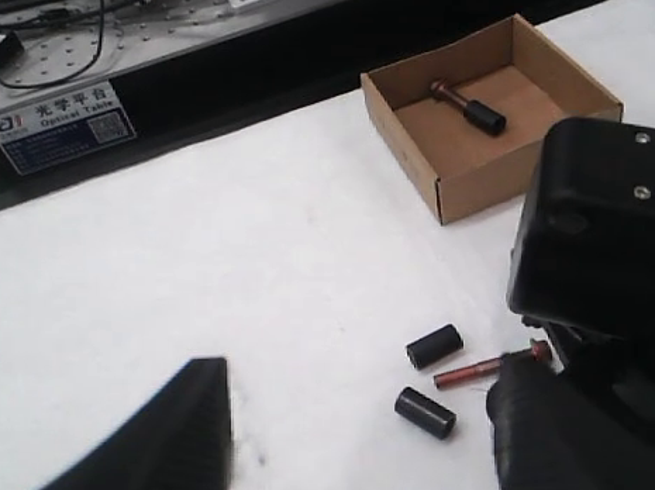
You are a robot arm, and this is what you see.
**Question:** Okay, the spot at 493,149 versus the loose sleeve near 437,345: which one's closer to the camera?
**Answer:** the loose sleeve near 437,345

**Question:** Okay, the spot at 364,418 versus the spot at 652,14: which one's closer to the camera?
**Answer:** the spot at 364,418

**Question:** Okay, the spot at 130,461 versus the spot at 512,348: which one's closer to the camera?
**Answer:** the spot at 130,461

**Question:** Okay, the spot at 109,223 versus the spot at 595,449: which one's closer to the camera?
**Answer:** the spot at 595,449

